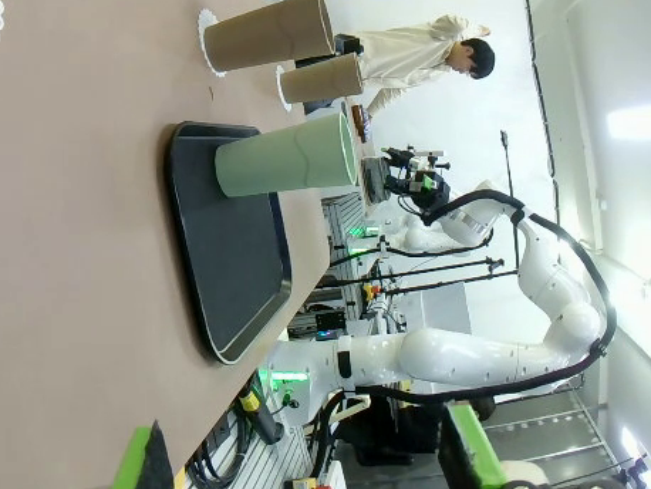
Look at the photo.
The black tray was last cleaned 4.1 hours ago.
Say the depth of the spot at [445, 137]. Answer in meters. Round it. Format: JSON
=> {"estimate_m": 3.5}
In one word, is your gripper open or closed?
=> Open
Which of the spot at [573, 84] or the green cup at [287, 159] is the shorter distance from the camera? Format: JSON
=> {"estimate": "green cup at [287, 159]"}
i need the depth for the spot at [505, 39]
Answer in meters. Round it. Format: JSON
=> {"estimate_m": 3.3}
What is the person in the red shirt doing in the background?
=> The person's shirt is a pale cream colour, not red, and they appear to be standing by a table.
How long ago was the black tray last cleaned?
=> 4.1 hours ago
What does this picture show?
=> A sideways view of a table with a pale green cup on a black tray and two brown cups nearby, with white robot arms and a person in the background.
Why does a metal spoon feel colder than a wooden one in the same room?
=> Metal conducts heat away from your hand faster than wood does.
